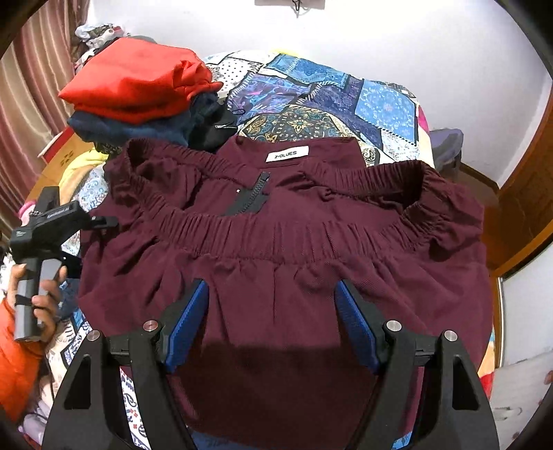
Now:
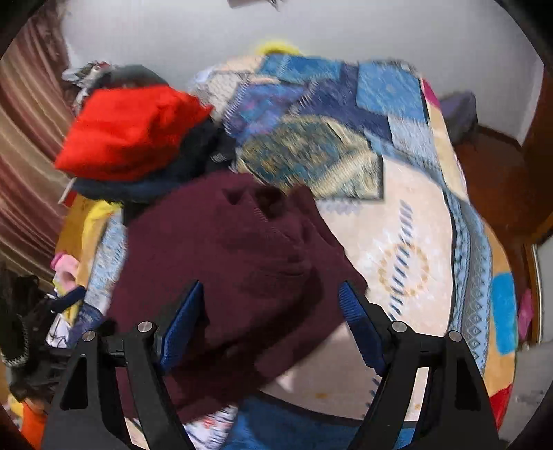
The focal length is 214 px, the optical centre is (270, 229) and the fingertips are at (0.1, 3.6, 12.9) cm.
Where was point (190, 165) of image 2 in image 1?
[192, 128]
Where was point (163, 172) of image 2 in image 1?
[168, 123]
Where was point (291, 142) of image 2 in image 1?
[297, 122]
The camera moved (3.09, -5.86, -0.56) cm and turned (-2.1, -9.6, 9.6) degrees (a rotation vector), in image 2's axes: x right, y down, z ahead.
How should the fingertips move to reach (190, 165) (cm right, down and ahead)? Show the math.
In image 1: (192, 128)
Lens distortion: too large to triangulate
Depth by eye ≈ 31.9 cm
Right of the camera ≈ -12.8 cm
Down from the camera ≈ -10.5 cm
Offset = (right, down, depth) - fingertips = (-12.8, -10.5, 31.9) - (0.1, 3.6, 12.9) = (-12.9, -14.1, 19.0) cm
Between the fingers? no
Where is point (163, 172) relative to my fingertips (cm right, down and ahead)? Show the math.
In image 1: (168, 123)
Lens distortion: too large to triangulate
Depth by eye ≈ 27.8 cm
Right of the camera ≈ -15.6 cm
Down from the camera ≈ -8.5 cm
Offset = (right, down, depth) - fingertips = (-15.6, -8.5, 27.8) - (0.1, 3.6, 12.9) = (-15.7, -12.1, 14.9) cm
Between the fingers? no
